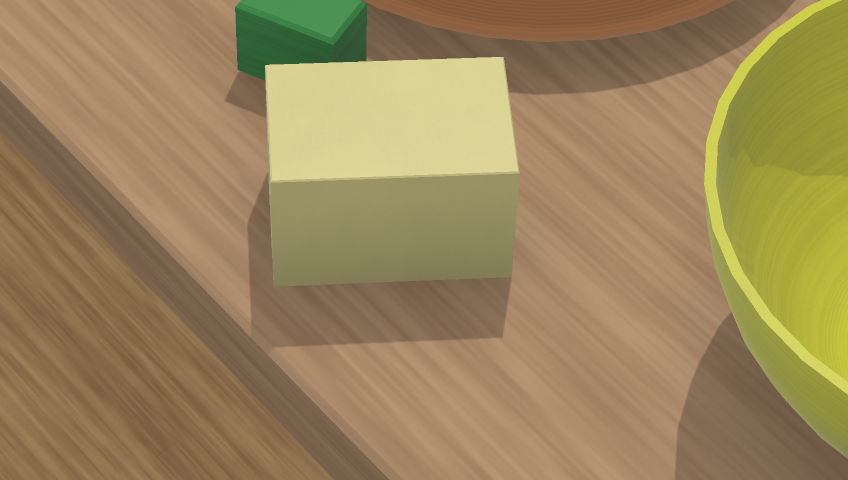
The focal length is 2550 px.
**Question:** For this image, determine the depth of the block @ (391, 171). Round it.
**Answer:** about 69 cm

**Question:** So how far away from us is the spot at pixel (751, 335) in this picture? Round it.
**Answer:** about 63 cm

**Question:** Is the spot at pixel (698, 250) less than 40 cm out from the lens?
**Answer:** no

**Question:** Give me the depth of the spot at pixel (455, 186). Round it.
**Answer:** about 69 cm

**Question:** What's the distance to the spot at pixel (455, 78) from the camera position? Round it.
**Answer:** about 71 cm

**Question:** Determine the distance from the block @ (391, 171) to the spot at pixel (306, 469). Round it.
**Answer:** about 105 cm

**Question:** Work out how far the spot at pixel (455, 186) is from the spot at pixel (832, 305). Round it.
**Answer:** about 11 cm

